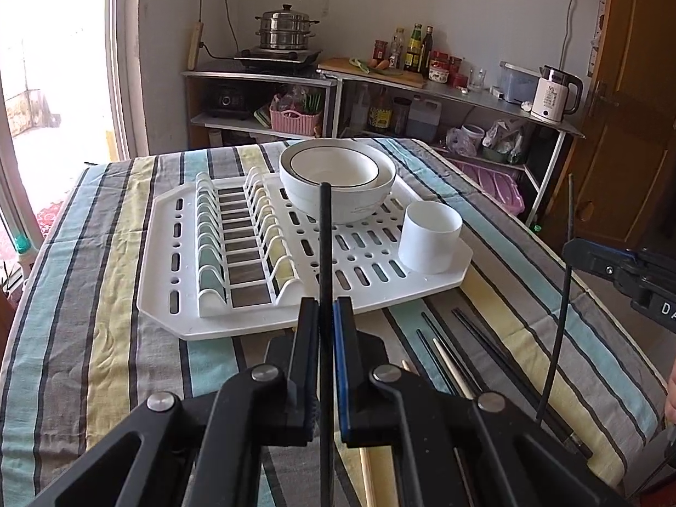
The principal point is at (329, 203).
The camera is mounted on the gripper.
Prompt: xyz of the white cup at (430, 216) relative to the camera, in centimeters, axes x right, y down, z forward.
Response: (12.6, -0.5, 39.9)

Prompt: pos of the kettle relative to cam, x right, y down, z forward, in centimeters
Response: (93.3, -48.6, 113.1)

